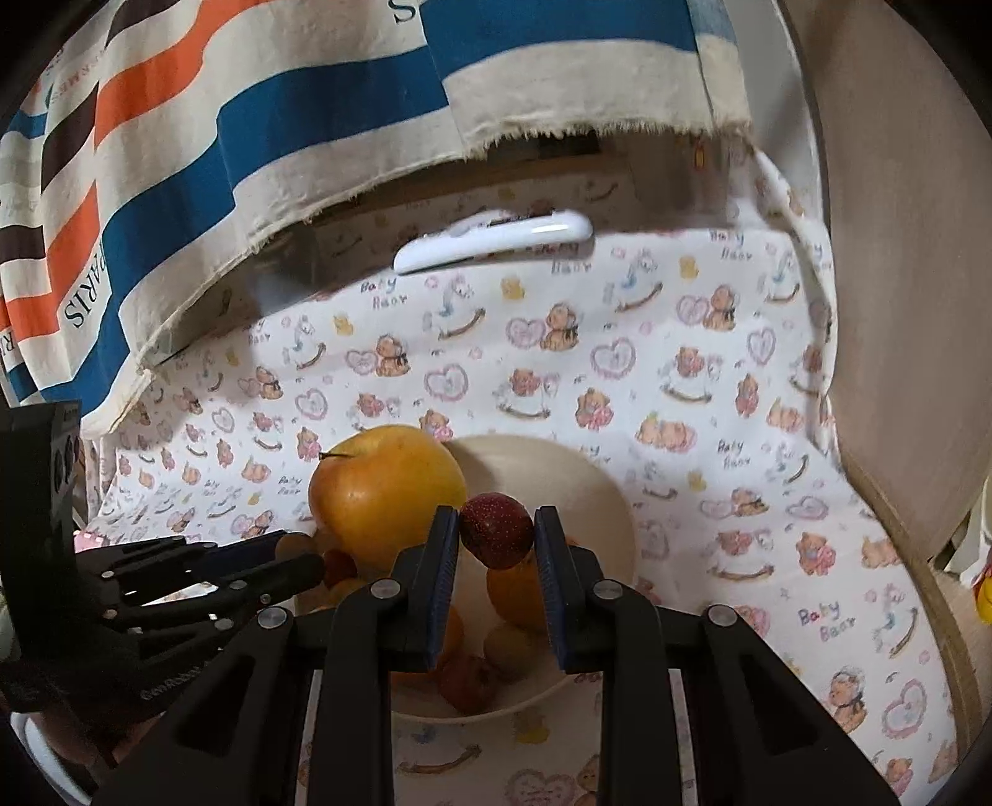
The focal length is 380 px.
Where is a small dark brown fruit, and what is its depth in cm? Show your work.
Pixel: (494, 524)
Edge pixels: (467, 501), (525, 555)
Apparent size = √((525 - 467)² + (555 - 501)²) = 79 px
True size ≈ 2.5 cm
Distance from the camera = focal length × true size / apparent size = 380 × 2.5 / 79 = 12.0 cm
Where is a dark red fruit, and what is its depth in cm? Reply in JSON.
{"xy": [339, 566], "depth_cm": 19.3}
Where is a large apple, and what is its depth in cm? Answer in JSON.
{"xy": [377, 488], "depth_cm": 17.6}
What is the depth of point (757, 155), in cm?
19.7
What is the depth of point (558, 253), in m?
0.240
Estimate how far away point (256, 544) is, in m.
0.157
